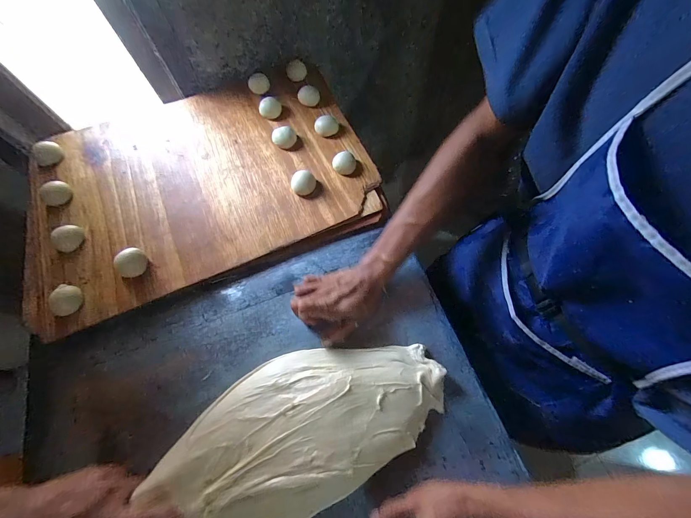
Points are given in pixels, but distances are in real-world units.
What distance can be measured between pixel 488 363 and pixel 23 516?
61.3 cm

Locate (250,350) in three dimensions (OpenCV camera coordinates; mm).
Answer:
(-145, 139, 460)

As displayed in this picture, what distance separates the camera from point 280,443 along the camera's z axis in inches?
14.80

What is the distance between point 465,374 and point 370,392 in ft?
0.473

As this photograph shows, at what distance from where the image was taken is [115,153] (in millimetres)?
608

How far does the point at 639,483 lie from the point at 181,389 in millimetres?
552

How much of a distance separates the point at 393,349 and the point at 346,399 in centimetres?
9.9

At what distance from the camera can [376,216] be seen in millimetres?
530

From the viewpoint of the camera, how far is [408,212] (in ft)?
1.393

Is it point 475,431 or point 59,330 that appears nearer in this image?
point 475,431

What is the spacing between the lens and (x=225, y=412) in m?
0.408

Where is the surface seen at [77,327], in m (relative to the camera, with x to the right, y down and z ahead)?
(-0.410, 0.105, 0.463)

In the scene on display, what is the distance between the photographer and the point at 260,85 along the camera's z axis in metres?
0.638

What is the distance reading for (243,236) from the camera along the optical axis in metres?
0.513

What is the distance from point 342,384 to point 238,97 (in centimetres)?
62.4

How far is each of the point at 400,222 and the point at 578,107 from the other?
0.740 feet

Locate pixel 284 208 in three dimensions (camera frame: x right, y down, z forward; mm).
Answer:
(-108, -90, 536)

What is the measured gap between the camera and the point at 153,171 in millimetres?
583

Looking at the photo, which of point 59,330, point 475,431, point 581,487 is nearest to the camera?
point 581,487

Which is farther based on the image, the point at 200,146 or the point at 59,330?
the point at 200,146

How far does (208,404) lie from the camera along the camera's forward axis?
1.417ft

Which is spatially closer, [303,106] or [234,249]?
[234,249]

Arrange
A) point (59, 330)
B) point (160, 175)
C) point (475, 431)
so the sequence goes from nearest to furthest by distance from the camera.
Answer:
1. point (475, 431)
2. point (59, 330)
3. point (160, 175)
